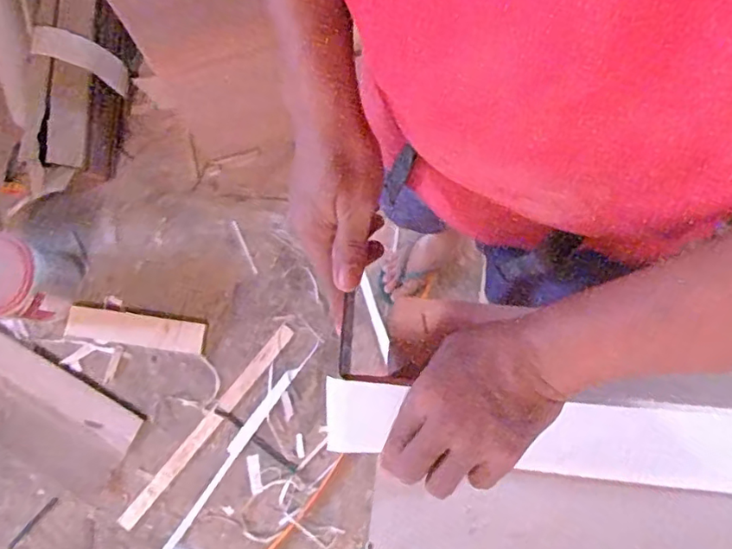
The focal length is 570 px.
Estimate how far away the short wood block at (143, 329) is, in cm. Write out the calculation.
Opposite edges: (65, 320), (204, 338)
True span ≈ 33.0 cm
Apparent span = √((204 - 65)² + (338 - 320)²) = 140 px
Distance = focal length × true span / apparent span = 570 × 33.0 / 140 = 134.4 cm
